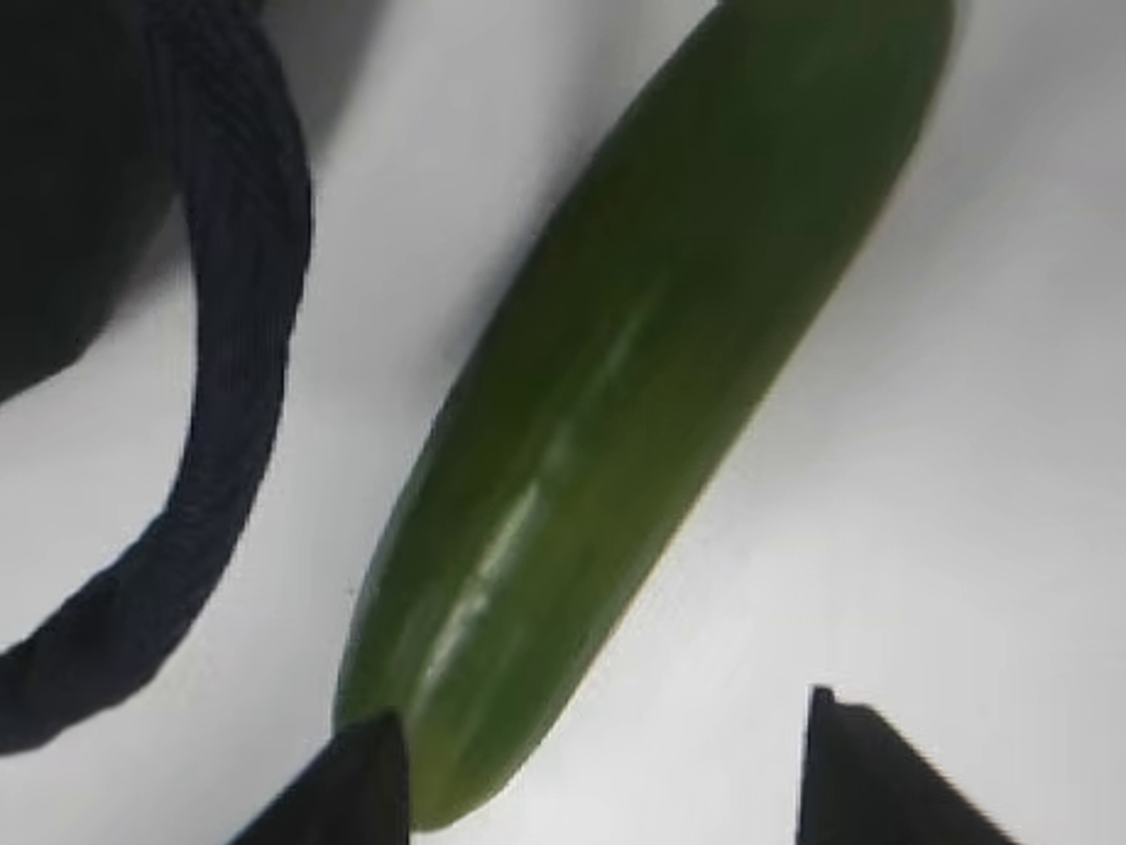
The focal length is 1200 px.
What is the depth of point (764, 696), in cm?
24.1
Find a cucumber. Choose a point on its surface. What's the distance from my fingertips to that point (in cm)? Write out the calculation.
Where the fingertips would meet: at (603, 796), depth ≈ 12.1 cm
Cucumber: at (715, 219), depth ≈ 18.4 cm
Forward = object depth − fingertip depth = 18.4 − 12.1 = 6.3 cm
Right of the fingertips ≈ 1.7 cm
Down from the fingertips ≈ -7.5 cm
Total distance = √(forward² + right² + down²) = √(6.3² + 1.7² + (-7.5)²) = 9.9 cm
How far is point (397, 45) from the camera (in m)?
0.229
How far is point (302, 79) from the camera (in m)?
0.234
